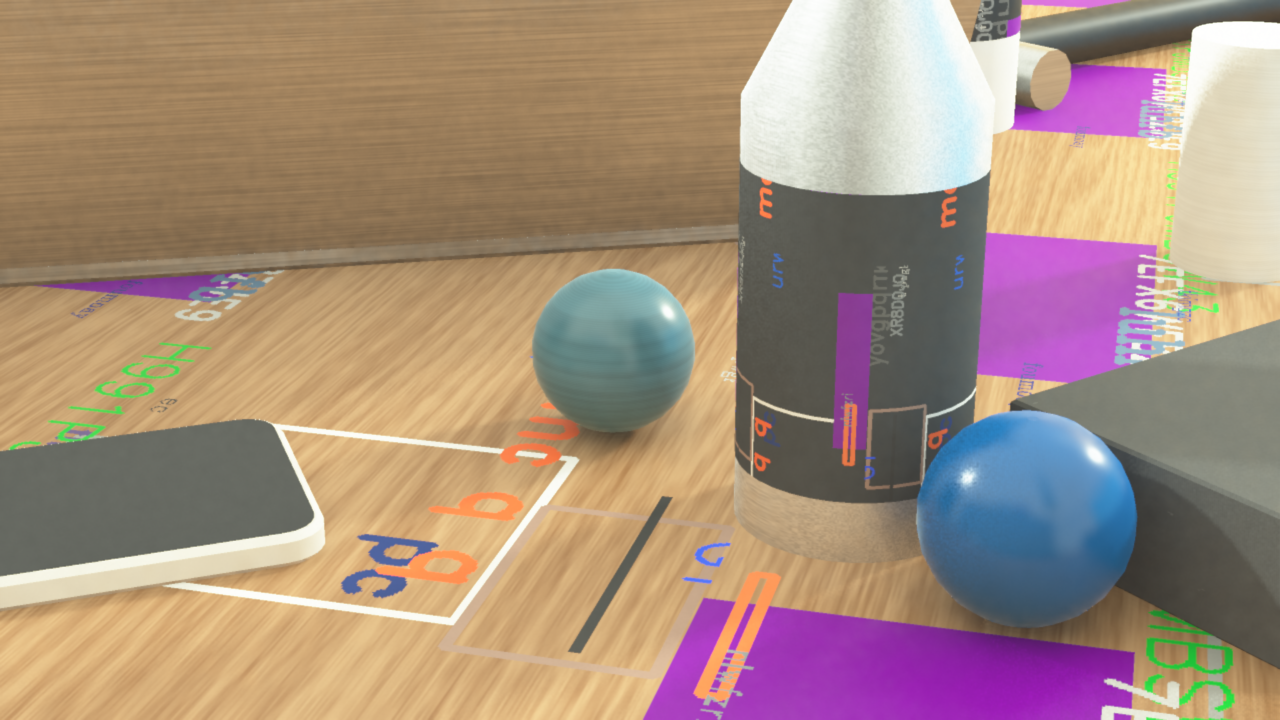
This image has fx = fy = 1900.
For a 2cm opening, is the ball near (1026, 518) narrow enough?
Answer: No
